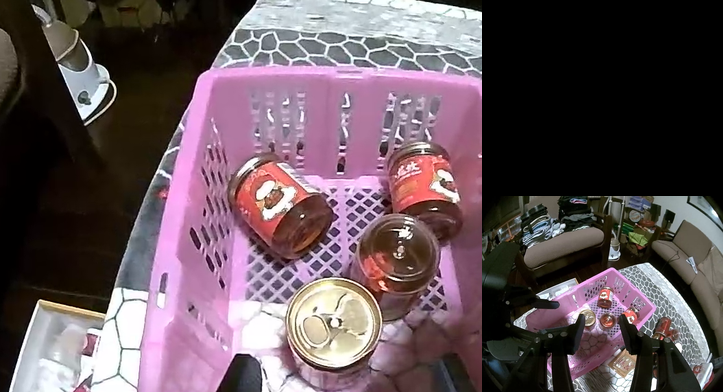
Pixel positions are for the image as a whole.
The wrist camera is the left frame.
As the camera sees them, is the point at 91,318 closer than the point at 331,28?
No

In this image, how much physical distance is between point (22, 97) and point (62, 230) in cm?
28.4

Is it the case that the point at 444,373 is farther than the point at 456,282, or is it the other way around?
the point at 456,282

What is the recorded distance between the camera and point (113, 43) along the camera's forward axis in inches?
49.96

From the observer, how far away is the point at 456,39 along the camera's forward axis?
0.431 meters

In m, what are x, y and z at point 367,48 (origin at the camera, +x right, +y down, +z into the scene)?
(0.127, -0.161, 0.424)

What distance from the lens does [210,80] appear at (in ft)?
0.874

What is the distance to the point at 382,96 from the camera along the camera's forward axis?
26.5 cm

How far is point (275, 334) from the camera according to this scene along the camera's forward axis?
0.829 ft

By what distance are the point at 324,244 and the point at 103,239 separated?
613mm

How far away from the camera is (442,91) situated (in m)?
0.255

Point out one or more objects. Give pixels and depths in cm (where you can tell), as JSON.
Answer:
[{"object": "gold-lidded jar", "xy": [332, 326], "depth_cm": 19.4}, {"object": "white tray", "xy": [55, 382]}, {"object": "clear red jar", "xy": [398, 258]}, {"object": "pink slotted basket", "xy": [342, 86], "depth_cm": 26.4}]

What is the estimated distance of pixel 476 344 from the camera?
0.213 m

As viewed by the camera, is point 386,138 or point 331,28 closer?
point 386,138

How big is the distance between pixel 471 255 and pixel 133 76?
1.068m

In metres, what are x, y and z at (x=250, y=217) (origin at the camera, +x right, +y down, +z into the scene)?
(0.006, 0.014, 0.270)

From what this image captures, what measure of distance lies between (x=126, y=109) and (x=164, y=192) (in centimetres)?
78.1

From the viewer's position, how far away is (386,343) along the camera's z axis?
0.782 ft
